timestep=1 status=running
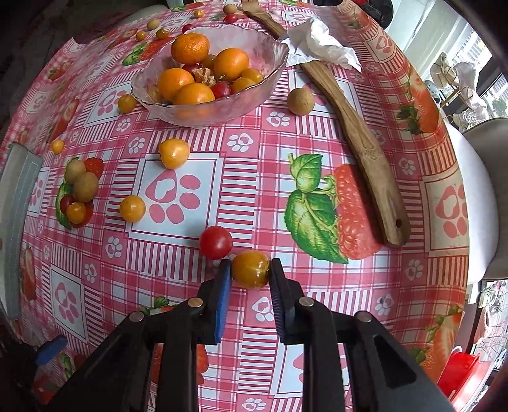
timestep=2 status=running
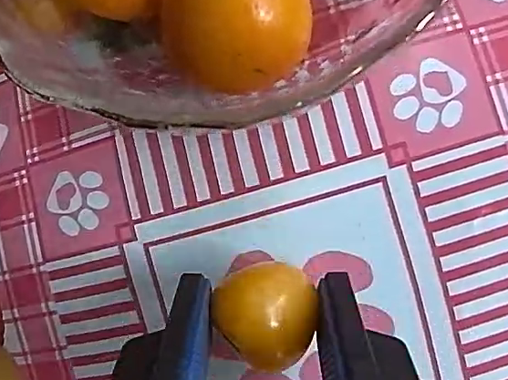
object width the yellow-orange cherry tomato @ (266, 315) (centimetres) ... 2
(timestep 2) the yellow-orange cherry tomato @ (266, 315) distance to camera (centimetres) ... 11
